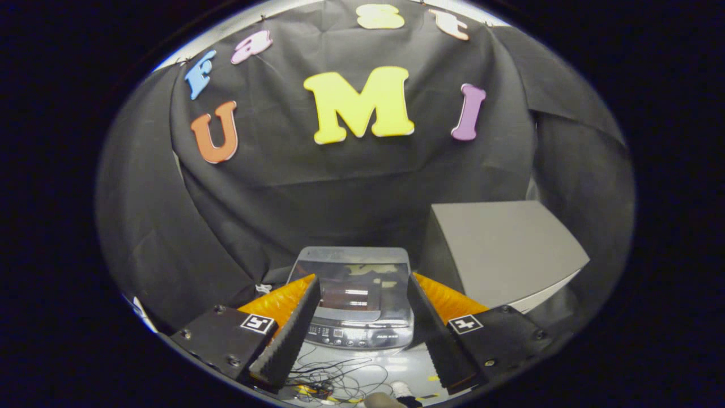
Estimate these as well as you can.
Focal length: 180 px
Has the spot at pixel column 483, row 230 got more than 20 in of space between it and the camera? No
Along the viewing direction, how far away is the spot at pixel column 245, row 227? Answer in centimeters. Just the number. 84.1
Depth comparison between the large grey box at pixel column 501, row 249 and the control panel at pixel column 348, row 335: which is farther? control panel
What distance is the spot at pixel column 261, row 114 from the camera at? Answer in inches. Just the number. 20.8
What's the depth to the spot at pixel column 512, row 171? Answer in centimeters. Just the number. 61.1
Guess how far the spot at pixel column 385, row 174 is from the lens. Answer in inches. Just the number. 27.6
